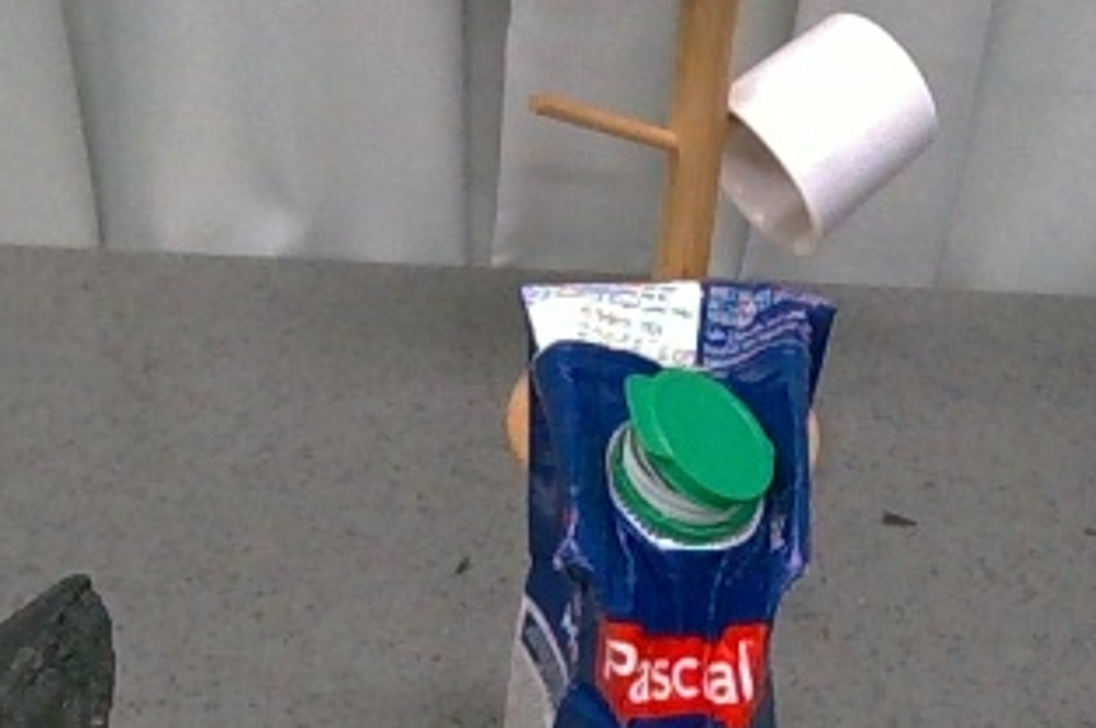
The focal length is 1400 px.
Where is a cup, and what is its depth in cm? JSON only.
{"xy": [831, 110], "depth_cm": 50.4}
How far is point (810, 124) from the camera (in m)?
0.502
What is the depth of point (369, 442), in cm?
57.8
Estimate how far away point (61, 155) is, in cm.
67.6
